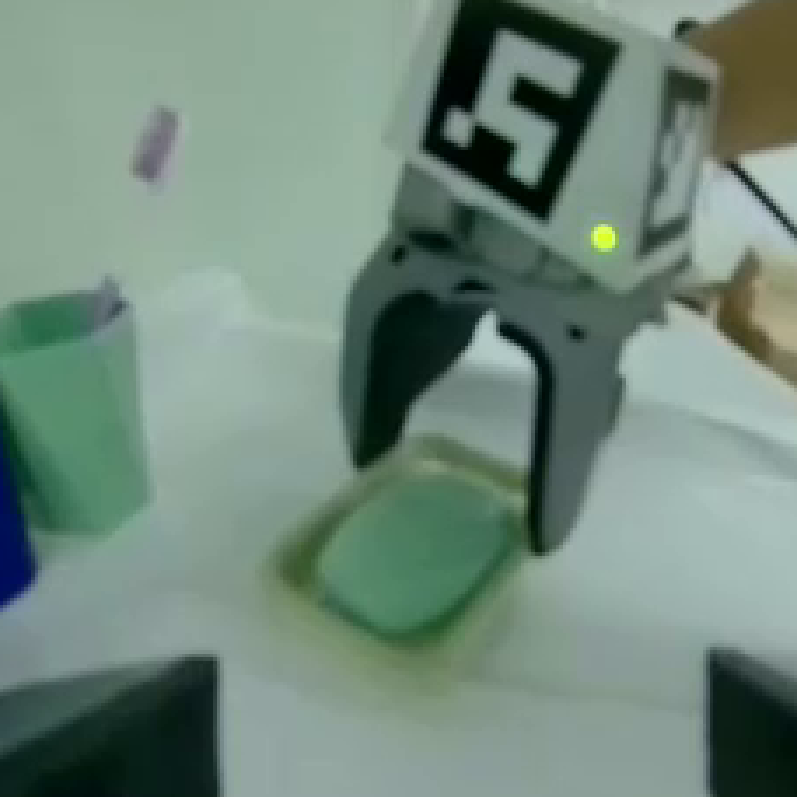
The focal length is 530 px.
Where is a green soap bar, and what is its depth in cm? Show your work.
Position in the image: (414, 554)
Opposite edges: (366, 501), (468, 602)
Apparent span = √((468 - 366)² + (602 - 501)²) = 144 px
Actual span ≈ 5.5 cm
Depth = focal length · actual span / apparent span = 530 · 5.5 / 144 = 20.2 cm
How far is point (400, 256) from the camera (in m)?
0.211
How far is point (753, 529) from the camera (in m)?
0.262
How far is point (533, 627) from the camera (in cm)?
20.1
